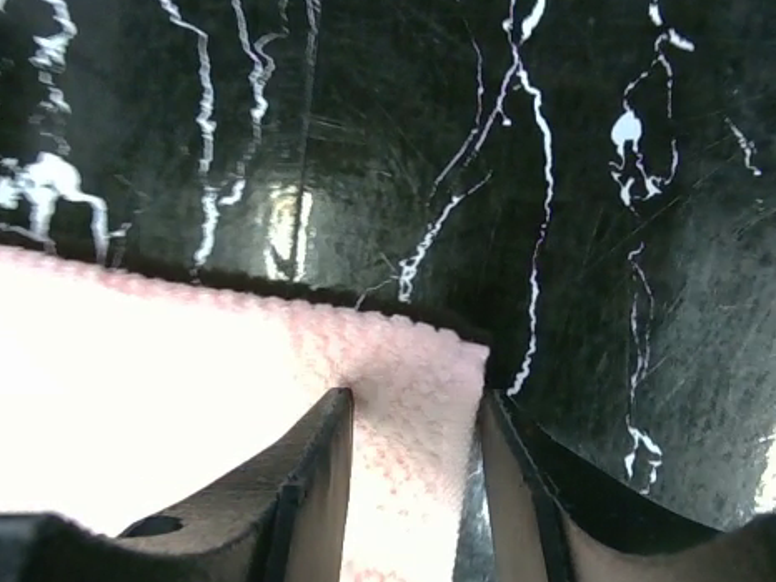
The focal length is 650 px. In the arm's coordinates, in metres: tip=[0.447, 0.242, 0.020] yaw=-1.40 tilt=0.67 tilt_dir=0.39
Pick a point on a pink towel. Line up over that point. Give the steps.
Pink towel: pixel (85, 393)
Spot straight below the gripper: (418, 400)
Gap right in the picture ~ -0.085 m
Gap up in the picture ~ -0.002 m
Picture right, in the arm's axes = (cos(yaw), sin(yaw)) = (cos(-1.40), sin(-1.40)) = (0.170, -0.985)
Picture up, in the arm's axes = (-sin(yaw), cos(yaw)) = (0.985, 0.170)
Move = gap right * picture right + gap up * picture up = -0.085 * (0.170, -0.985) + (-0.002) * (0.985, 0.170) = (-0.016, 0.083) m
Target = tip + move = (0.447, 0.242) + (-0.016, 0.083) = (0.431, 0.325) m
Distance to move = sqrt((-0.016)**2 + 0.083**2) = 0.085 m
Lined up before moving (within 0.02 m)? 0.085 >= 0.02, so no
